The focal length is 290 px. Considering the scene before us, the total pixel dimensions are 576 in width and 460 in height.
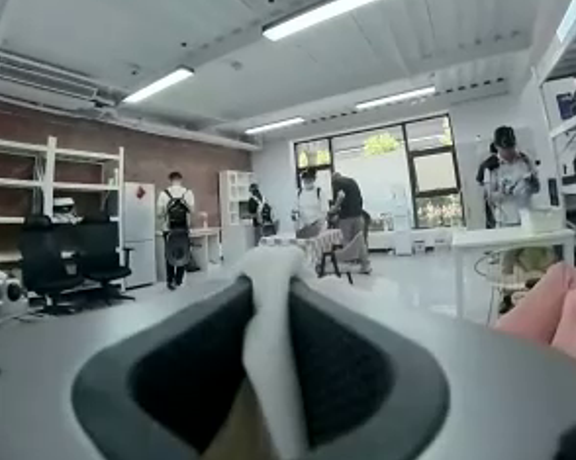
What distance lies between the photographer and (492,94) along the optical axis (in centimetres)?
421.6

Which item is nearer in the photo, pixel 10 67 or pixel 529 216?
pixel 529 216

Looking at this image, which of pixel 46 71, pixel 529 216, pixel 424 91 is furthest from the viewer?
pixel 424 91

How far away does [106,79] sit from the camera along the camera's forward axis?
10.440ft

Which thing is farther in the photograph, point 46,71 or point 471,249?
point 46,71

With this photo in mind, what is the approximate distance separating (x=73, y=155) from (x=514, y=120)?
6839 mm

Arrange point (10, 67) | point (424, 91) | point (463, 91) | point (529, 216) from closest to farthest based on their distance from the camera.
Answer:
point (529, 216) → point (10, 67) → point (424, 91) → point (463, 91)

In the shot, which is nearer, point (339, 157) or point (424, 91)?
point (424, 91)

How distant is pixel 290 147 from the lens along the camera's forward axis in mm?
5047

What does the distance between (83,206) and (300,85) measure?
3.631m

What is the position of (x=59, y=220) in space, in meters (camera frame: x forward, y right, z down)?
(3.015, -2.701, 0.052)

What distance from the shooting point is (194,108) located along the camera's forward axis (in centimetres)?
463.7

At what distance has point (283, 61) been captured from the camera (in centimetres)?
323.1

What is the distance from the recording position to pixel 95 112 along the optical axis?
11.707ft

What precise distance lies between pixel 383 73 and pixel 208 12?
2648 mm

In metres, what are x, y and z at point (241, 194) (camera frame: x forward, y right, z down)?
(5.439, -0.856, -0.635)

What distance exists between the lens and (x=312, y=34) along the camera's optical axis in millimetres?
2638

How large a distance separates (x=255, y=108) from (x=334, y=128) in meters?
1.485

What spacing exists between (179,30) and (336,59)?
2003 mm

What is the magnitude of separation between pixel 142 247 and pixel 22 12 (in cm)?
337.7

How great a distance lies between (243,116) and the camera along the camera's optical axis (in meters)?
4.878

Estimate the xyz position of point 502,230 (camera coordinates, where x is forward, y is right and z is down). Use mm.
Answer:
(2155, 1710, 98)

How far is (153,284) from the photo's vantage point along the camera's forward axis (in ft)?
14.263
